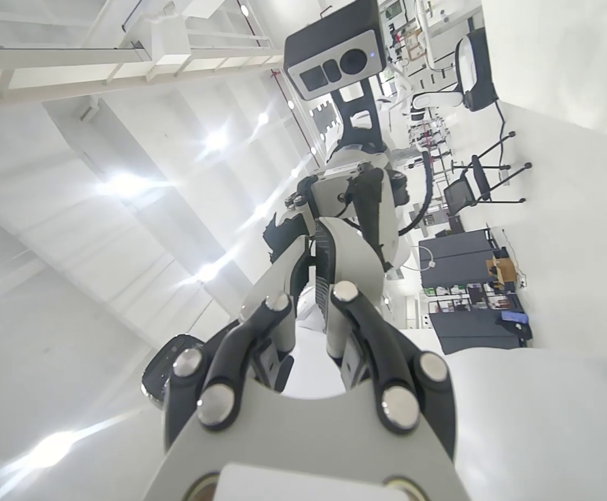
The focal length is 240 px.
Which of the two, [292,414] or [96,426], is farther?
[96,426]

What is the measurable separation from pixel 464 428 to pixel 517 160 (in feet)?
10.20

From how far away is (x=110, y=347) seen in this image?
12.912ft

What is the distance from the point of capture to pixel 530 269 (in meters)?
2.81

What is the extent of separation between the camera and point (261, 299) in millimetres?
93

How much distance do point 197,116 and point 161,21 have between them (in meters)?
1.48

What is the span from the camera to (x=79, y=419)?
363.6 cm

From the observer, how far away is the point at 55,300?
11.782 feet

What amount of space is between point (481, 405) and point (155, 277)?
4.97 metres

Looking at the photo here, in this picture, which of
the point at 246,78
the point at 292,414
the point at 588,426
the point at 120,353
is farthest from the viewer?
the point at 246,78

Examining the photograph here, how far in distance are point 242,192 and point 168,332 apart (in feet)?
10.06

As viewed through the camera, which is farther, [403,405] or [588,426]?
[588,426]

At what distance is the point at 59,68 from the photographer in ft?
10.36

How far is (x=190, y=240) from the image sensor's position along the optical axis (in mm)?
4774

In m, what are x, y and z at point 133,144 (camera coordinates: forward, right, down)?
(4.104, -2.897, -1.833)

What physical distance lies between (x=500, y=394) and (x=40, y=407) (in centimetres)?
513.4

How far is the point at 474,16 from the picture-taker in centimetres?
220.2

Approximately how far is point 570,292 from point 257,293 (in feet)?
9.93

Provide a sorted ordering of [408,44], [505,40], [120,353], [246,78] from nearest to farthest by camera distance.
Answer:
[505,40], [408,44], [120,353], [246,78]

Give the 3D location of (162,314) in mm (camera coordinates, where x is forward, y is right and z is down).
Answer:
(4439, -2486, 1111)

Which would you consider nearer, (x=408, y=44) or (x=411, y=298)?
(x=408, y=44)

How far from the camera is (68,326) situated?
11.966 feet

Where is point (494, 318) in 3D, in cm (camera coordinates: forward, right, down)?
(382.8, 303.7, 106.1)
